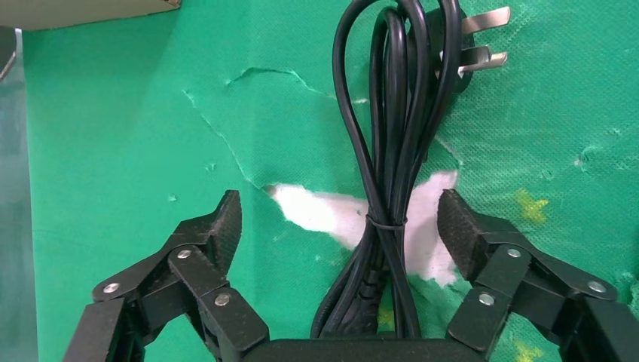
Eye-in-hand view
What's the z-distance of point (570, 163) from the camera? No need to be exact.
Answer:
I'd say 15 cm.
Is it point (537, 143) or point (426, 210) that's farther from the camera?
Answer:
I'd go with point (426, 210).
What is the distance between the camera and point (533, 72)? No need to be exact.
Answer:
Somewhere near 15 cm.
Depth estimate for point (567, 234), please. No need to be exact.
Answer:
Somewhere near 15 cm.
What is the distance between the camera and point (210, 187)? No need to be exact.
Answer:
23 cm or so.
